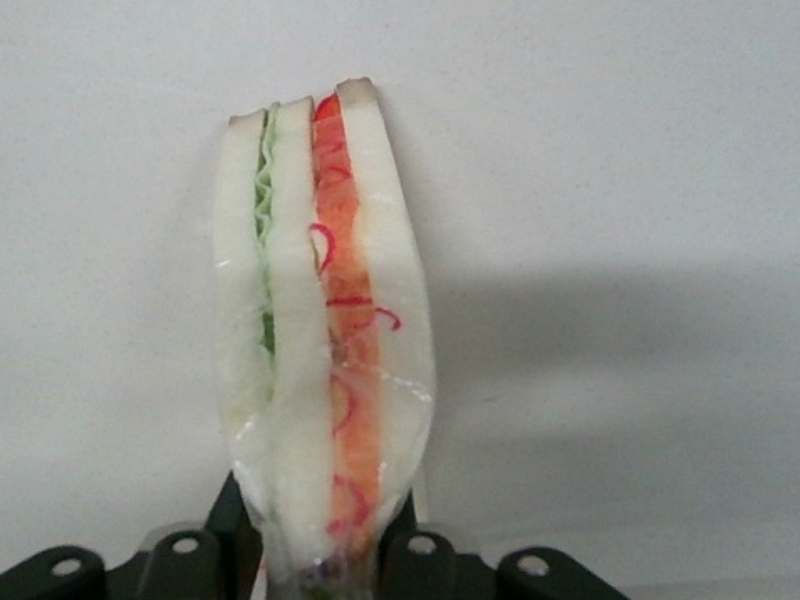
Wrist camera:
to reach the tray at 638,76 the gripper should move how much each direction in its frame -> right 3.7in, then up 4.3in, then forward 2.1in
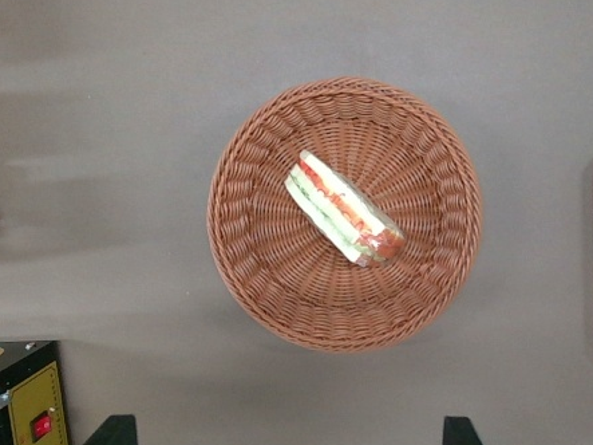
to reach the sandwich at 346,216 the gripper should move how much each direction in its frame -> right 1.1in, then up 1.4in, then forward 13.7in
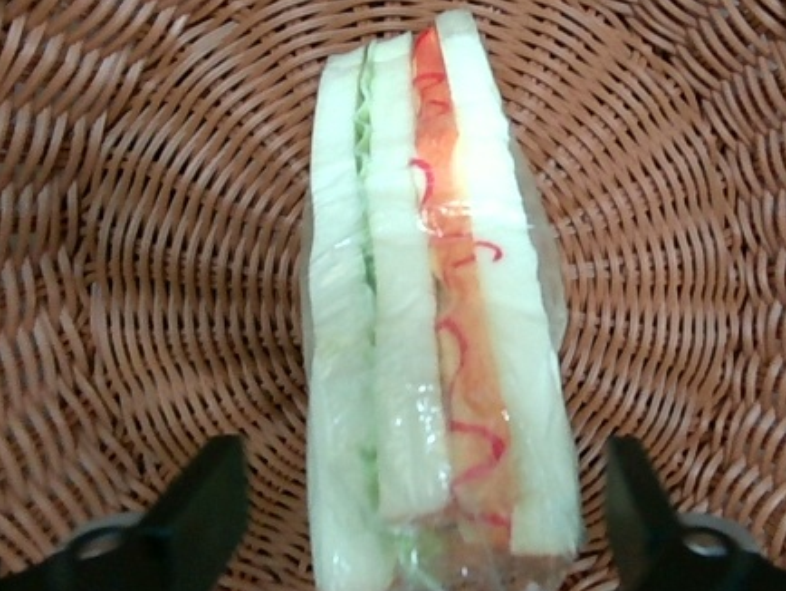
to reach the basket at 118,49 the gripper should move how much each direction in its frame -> left 3.8in, then up 3.9in, then forward 2.5in
